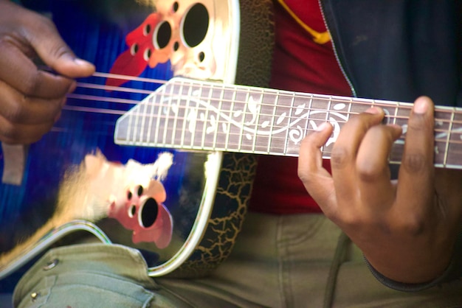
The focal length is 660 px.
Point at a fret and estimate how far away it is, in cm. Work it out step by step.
Position in the image: (184, 120)
Opposite edges: (181, 82), (185, 146)
Span in pixels = √((185 − 181)² + (146 − 82)²) = 64 px
Real span ≈ 5.6 cm
Depth = focal length × real span ÷ span in pixels = 660 × 5.6 ÷ 64 = 57.7 cm
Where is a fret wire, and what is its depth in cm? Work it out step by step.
Position in the image: (184, 119)
Opposite edges: (184, 145), (190, 85)
Span in pixels = √((190 − 184)² + (145 − 85)²) = 60 px
Real span ≈ 5.3 cm
Depth = focal length × real span ÷ span in pixels = 660 × 5.3 ÷ 60 = 58.3 cm
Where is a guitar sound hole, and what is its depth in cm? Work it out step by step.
Position in the image: (149, 213)
Opposite edges: (145, 227), (153, 198)
Span in pixels = √((153 − 145)² + (227 − 198)²) = 30 px
Real span ≈ 2.8 cm
Depth = focal length × real span ÷ span in pixels = 660 × 2.8 ÷ 30 = 61.6 cm
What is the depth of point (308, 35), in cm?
62.1
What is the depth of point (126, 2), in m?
0.648
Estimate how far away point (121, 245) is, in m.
0.632
